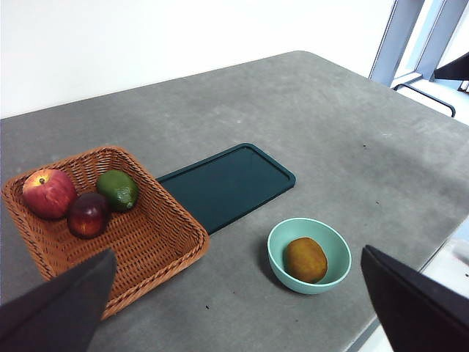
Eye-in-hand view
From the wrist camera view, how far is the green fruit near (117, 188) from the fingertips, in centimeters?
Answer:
44.4 centimeters in a straight line.
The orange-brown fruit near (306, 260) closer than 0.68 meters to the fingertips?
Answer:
Yes.
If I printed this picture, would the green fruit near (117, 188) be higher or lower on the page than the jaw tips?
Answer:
The green fruit near (117, 188) is higher in the picture.
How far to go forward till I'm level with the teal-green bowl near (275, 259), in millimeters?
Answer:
Still 325 millimeters.
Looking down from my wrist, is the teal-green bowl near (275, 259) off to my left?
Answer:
No.
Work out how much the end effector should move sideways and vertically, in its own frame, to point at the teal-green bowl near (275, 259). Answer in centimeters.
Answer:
The in-plane displacement from the gripper axis to the teal-green bowl near (275, 259) amounts to 5.3 centimeters right and 22.4 centimeters down.
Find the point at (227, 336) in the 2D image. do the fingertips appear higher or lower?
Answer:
In the 2D image, the fingertips appear higher than the point at (227, 336).
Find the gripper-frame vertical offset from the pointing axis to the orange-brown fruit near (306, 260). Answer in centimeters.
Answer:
It's 20.9 centimeters down.
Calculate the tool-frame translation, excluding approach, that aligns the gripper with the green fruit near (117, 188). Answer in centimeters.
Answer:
The alignment correction needed for the green fruit near (117, 188) in gripper coordinates is 19.3 centimeters left and 13.0 centimeters down.
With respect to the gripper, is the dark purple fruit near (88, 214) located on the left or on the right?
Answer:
Confirmed: left.
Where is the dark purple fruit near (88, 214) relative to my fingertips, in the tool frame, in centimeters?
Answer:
Shift 21.8 centimeters left, 14.7 centimeters down and 32.3 centimeters forward.
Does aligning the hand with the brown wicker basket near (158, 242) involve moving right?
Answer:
No.
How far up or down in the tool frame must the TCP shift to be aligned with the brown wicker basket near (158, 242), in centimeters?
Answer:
It's 20.5 centimeters down.
